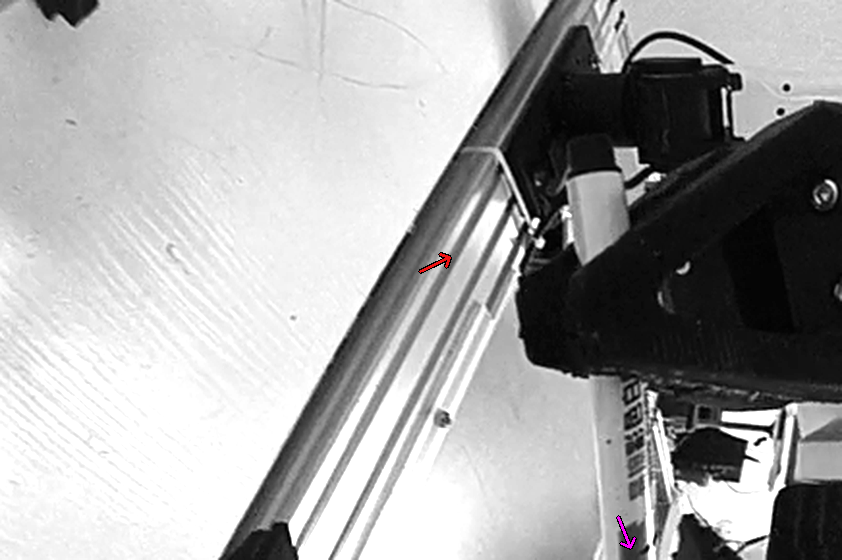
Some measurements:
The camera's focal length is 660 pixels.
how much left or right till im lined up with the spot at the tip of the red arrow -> left: 0.026 m
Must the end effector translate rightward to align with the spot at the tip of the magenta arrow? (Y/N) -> Y
